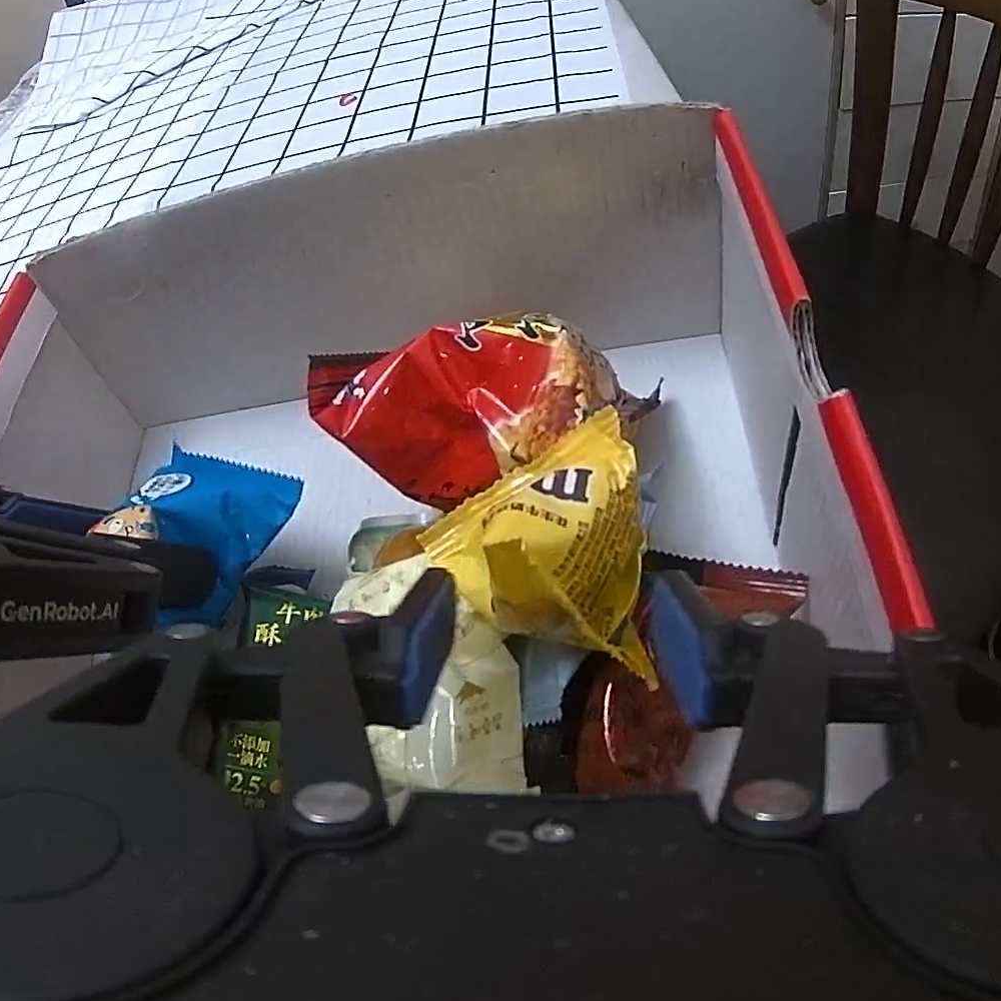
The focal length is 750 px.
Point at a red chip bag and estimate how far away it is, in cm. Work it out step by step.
Location: (462, 413)
Opposite edges: (343, 443), (614, 374)
Size in the image = √((614 − 343)² + (443 − 374)²) = 280 px
Actual size ≈ 8.3 cm
Depth = focal length × actual size / size in the image = 750 × 8.3 / 280 = 22.2 cm
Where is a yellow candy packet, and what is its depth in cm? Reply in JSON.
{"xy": [561, 533], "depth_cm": 15.1}
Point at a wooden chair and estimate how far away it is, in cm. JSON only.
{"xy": [956, 357], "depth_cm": 65.4}
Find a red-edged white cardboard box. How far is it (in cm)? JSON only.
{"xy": [370, 272], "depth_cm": 26.9}
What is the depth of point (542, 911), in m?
0.046
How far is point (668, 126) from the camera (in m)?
0.229
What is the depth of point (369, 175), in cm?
23.9
